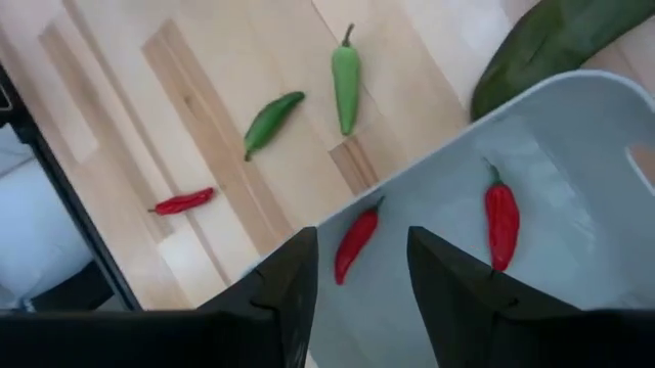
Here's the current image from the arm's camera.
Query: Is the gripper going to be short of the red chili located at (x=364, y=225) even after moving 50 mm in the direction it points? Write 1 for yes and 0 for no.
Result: 1
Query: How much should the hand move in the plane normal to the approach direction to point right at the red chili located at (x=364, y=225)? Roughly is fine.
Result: 10 mm to the right and 41 mm down
